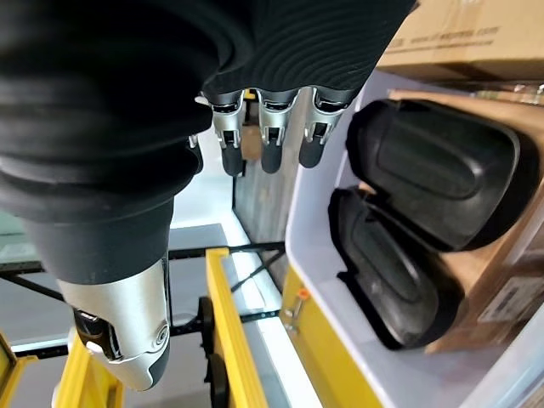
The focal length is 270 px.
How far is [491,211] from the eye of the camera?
24.7 centimetres

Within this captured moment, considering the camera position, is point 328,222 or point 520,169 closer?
point 520,169

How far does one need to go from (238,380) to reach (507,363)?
55.1cm

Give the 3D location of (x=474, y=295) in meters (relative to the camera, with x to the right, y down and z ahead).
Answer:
(0.237, 0.085, 0.293)

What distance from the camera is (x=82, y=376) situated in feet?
1.902

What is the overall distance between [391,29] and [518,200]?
0.851 feet

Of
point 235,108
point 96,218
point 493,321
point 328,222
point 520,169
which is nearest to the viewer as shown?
point 96,218

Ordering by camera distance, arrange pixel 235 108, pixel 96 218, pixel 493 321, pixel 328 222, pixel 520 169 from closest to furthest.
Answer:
pixel 96 218 < pixel 235 108 < pixel 520 169 < pixel 493 321 < pixel 328 222

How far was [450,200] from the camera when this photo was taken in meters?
0.287

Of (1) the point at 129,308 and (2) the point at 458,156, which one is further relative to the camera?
(2) the point at 458,156

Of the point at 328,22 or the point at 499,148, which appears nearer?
the point at 328,22

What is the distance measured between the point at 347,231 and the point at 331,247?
3.82 inches

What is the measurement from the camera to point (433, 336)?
0.314m

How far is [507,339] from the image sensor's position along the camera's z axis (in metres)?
0.339

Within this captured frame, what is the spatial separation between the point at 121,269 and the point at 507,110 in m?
0.368

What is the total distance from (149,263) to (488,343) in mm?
447

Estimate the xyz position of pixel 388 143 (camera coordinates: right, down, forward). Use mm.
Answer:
(181, -104, 376)

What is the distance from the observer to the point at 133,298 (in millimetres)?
70

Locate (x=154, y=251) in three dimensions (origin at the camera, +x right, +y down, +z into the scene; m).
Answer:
(-0.026, 0.008, 0.067)

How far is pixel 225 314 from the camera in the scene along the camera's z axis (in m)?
0.770

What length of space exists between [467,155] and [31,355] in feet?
4.618

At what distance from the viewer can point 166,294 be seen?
0.090 m

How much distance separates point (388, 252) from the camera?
37.0 cm
